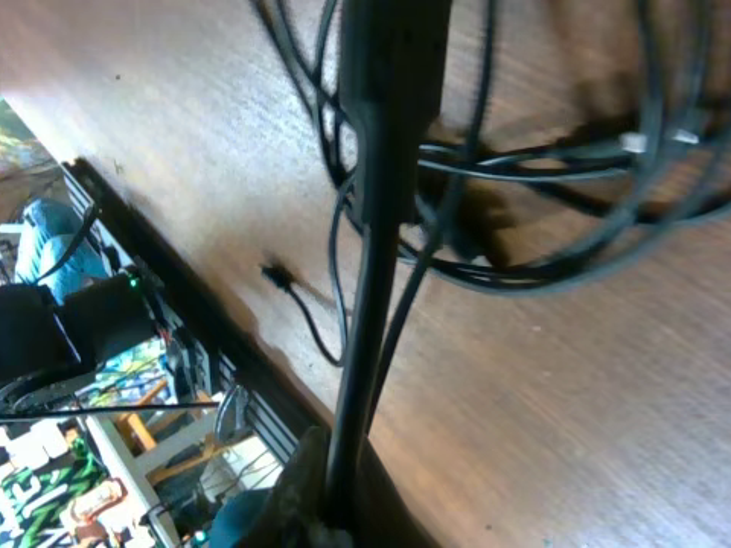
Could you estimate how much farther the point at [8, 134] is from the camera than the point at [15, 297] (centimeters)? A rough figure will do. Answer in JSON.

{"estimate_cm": 177}

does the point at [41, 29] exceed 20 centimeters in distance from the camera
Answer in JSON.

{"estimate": true}

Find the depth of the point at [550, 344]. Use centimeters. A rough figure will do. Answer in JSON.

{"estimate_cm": 17}

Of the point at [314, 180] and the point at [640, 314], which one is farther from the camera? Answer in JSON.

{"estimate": "point at [314, 180]"}

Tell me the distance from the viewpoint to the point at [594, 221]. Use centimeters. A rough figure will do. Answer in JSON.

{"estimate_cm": 14}

